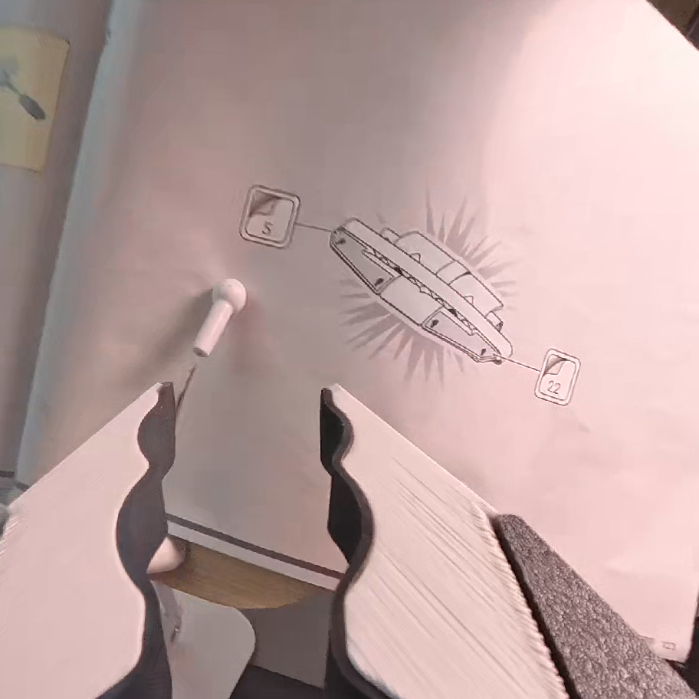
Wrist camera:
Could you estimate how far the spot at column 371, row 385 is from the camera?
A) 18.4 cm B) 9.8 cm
A
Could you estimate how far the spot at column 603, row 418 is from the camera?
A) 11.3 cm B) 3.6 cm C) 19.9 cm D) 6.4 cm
C
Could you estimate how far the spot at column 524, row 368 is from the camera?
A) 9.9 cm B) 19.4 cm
B
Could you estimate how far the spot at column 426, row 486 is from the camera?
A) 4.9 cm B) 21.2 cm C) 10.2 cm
C
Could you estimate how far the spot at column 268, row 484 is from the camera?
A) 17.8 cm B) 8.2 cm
A
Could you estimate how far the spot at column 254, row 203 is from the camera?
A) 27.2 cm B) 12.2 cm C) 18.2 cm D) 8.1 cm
C
